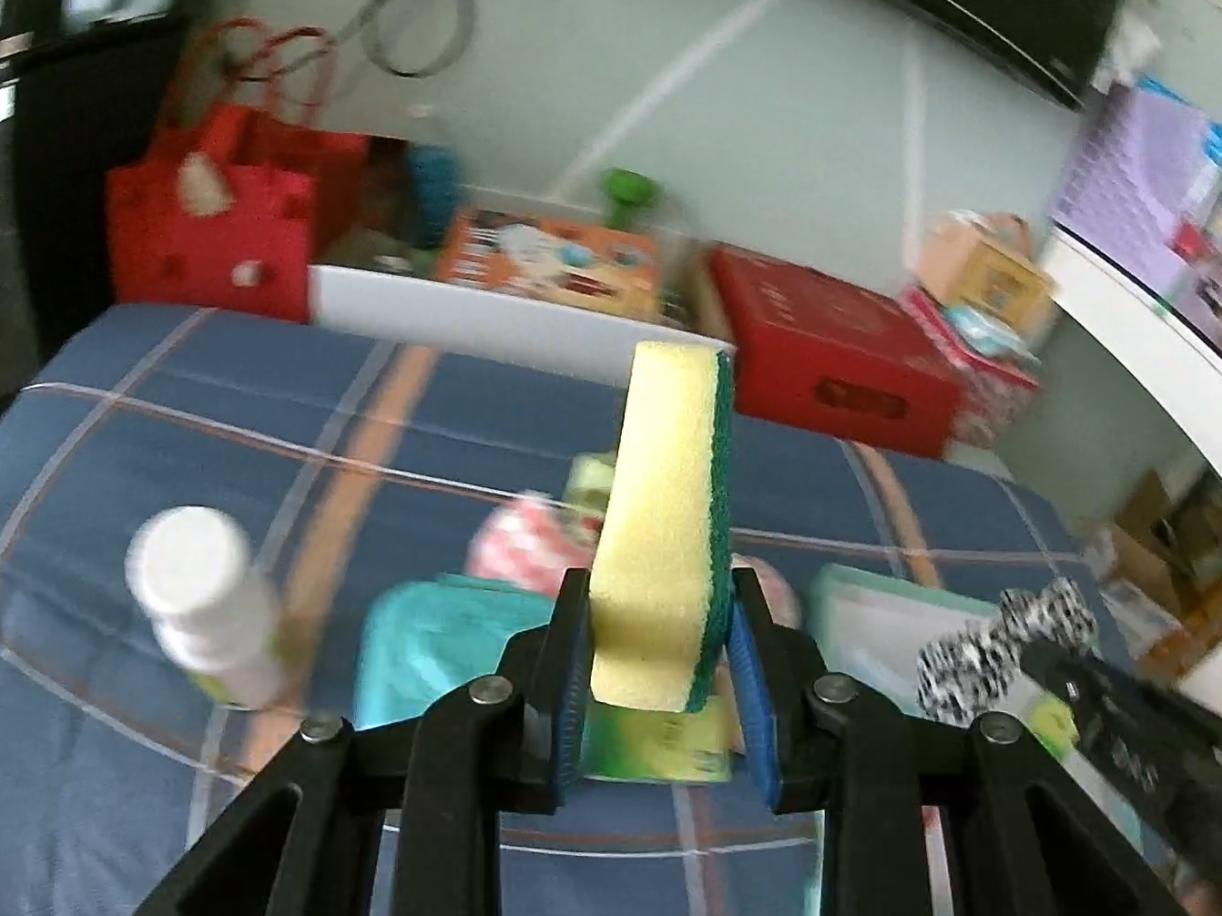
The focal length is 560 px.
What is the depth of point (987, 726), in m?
0.064
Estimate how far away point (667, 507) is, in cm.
12.0
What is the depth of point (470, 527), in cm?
32.6
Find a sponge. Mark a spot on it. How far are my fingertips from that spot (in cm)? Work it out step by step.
Where the fingertips would meet: at (652, 588), depth ≈ 13.1 cm
Sponge: at (658, 570), depth ≈ 11.1 cm
Forward = object depth - fingertip depth = 11.1 - 13.1 = -2.0 cm
Right of the fingertips ≈ 0.1 cm
Down from the fingertips ≈ -0.9 cm
Total distance = √(forward² + right² + down²) = √((-2.0)² + 0.1² + (-0.9)²) = 2.2 cm
